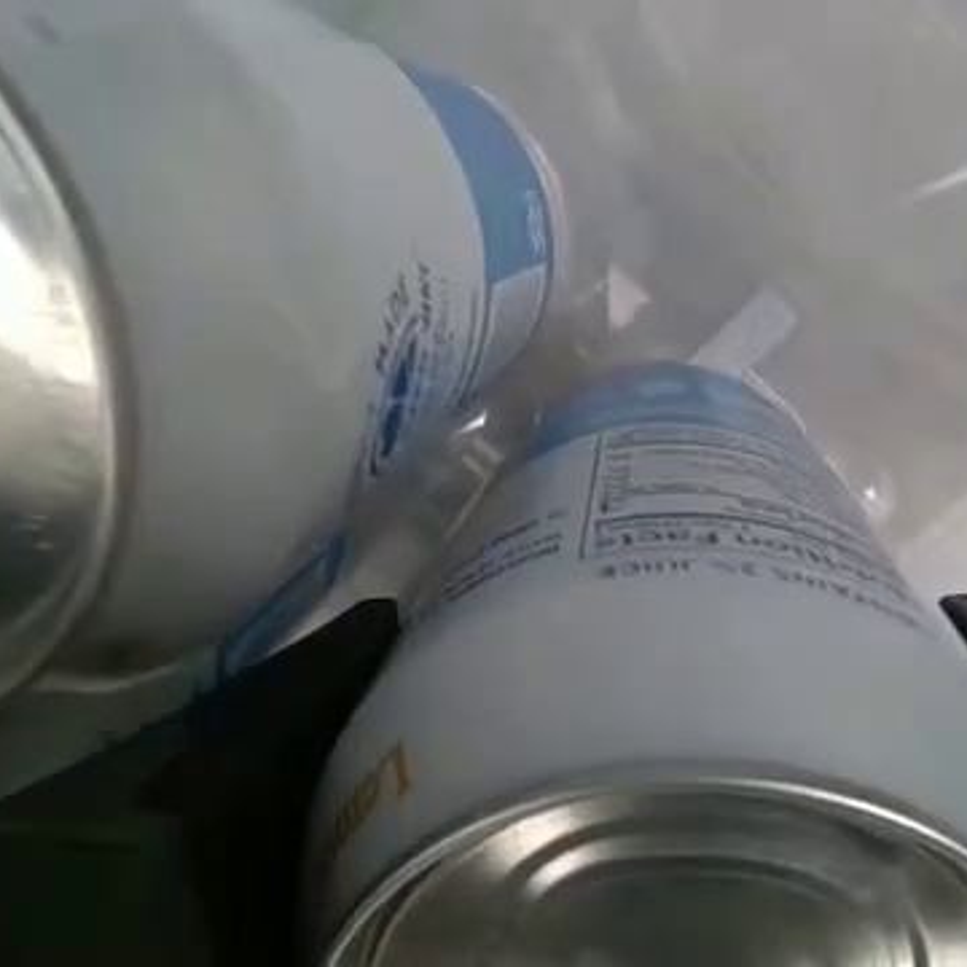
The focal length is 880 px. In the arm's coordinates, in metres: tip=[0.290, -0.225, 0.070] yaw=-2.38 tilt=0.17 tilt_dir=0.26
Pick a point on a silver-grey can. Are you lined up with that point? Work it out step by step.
Silver-grey can: at (691, 753)
Going straight down, the gripper lands at: (664, 634)
Error right in the picture: about 0.004 m
Error up in the picture: about 0.016 m (measured parallel to the ground, though from here the point appears below the landing spot)
Picture right, in the arm's axes = (cos(yaw), sin(yaw)) = (cos(-2.38), sin(-2.38)) = (-0.724, -0.690)
Picture up, in the arm's axes = (-sin(yaw), cos(yaw)) = (0.690, -0.724)
Move = error right * picture right + error up * picture up = 0.004 * (-0.724, -0.690) + 0.016 * (0.690, -0.724) = (0.008, -0.014) m
Goal = tip + move = (0.290, -0.225) + (0.008, -0.014) = (0.298, -0.239) m
Length of the move = sqrt(0.008^2 + (-0.014)^2) = 0.016 m
Lined up (within 0.02 m)? 0.016 < 0.02, so yes
